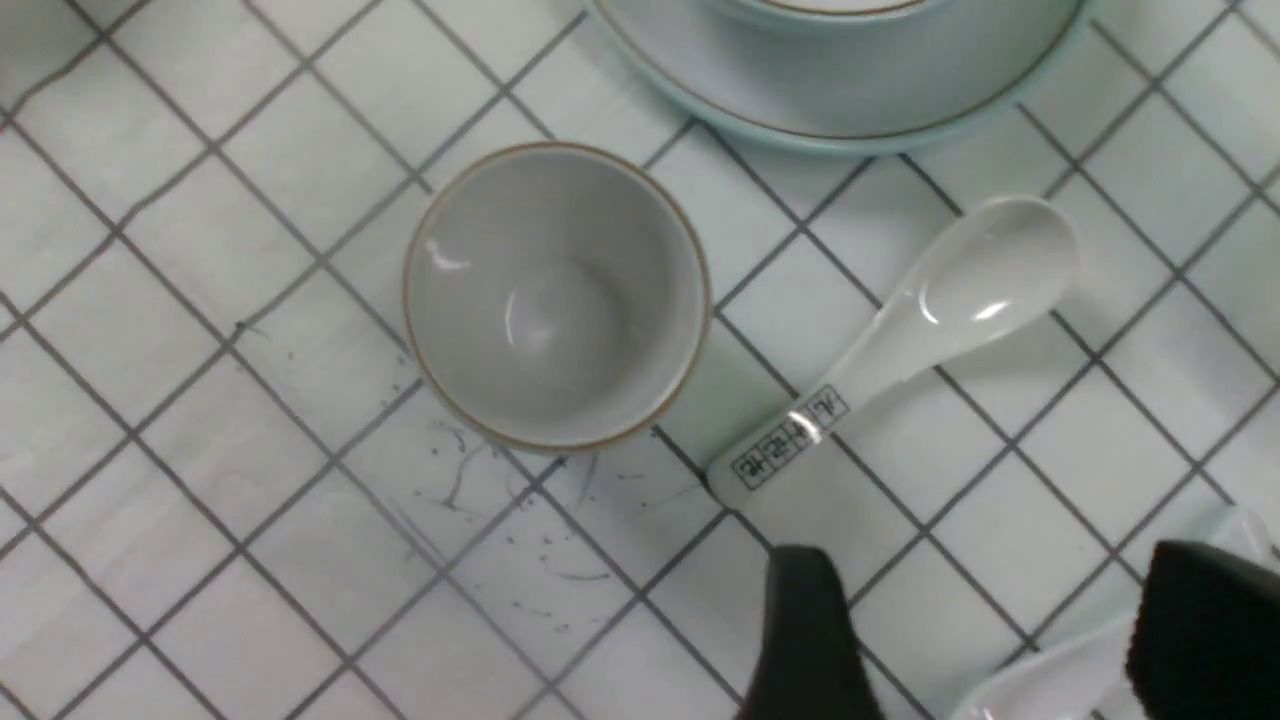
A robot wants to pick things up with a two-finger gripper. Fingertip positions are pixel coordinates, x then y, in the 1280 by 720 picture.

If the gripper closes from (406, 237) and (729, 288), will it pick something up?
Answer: Yes

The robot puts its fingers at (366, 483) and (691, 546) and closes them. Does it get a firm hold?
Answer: No

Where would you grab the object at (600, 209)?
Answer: [[409, 369], [715, 271]]

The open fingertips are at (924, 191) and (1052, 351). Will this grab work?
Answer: Yes

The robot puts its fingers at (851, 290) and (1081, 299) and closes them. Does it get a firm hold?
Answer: No

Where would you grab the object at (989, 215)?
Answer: [[874, 222], [1059, 367]]

